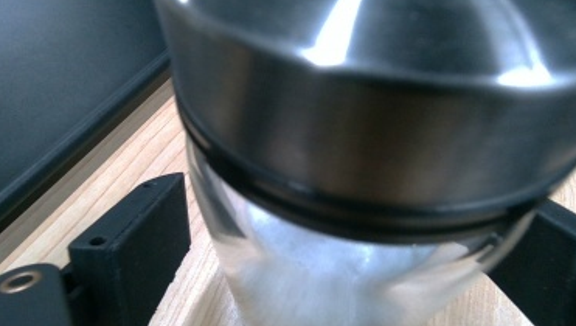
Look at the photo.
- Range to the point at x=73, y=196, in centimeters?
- 18.2 cm
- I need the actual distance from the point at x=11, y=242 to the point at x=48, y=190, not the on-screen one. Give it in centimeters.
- 3.3 cm
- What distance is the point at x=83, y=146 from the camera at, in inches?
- 8.1 in
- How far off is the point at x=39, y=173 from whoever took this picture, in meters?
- 0.190 m
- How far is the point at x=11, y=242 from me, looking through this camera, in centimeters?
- 16.3 cm
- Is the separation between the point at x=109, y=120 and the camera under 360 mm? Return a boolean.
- true
